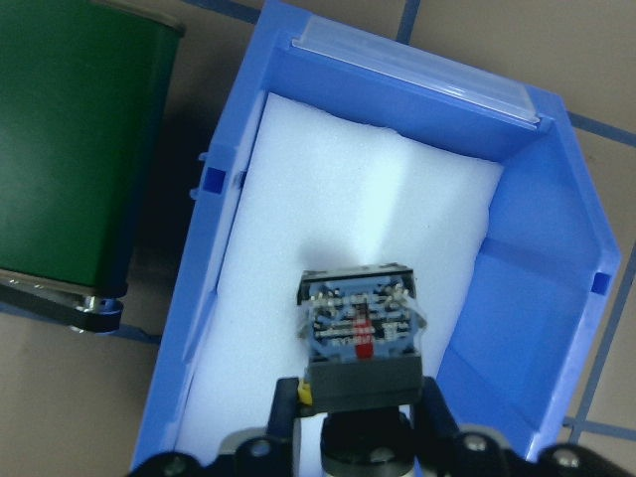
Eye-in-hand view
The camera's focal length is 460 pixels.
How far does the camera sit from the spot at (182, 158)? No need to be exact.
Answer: ~13in
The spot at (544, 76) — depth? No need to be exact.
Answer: ~14in
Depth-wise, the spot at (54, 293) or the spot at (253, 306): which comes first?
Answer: the spot at (54, 293)
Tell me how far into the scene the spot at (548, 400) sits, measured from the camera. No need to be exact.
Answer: ~9in
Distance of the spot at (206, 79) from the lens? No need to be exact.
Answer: ~13in
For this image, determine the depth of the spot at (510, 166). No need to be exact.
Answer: ~13in
